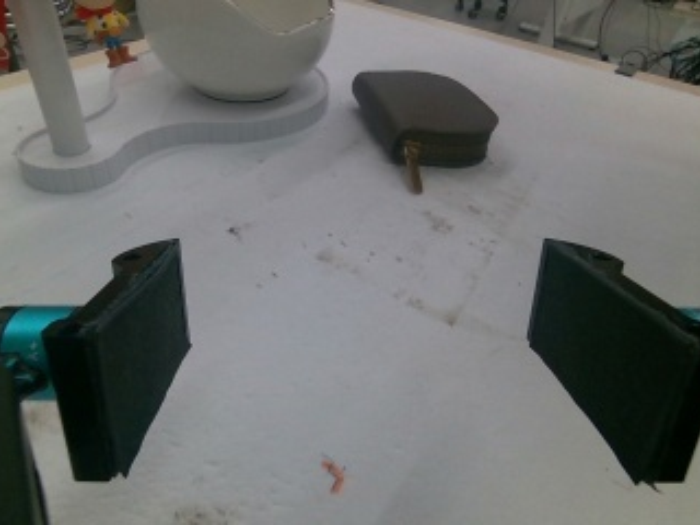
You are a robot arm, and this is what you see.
[request] What is the depth value of the pouch at x=423, y=114 in cm? Tell me briefly.
[reply] Estimated at 32.9 cm.
[request] Find the depth of pixel x=215, y=504. Give it in cm. Answer in a sentence.
[reply] I'd say 14.7 cm.
[request] Along the viewing direction, how far away is pixel x=77, y=434 in cm? Tell me briefly.
[reply] Around 6.6 cm.
[request] How much is the distance from pixel x=650, y=283 to the pouch at x=423, y=114 in cm? Tell me briefly.
[reply] Around 17.1 cm.
[request] Judging from the image, how far is pixel x=215, y=504 from pixel x=90, y=278 in cm? Tell me briefly.
[reply] Estimated: 12.1 cm.
[request] i need the depth for pixel x=650, y=283
Give it in cm. Tell me briefly.
[reply] About 26.6 cm.
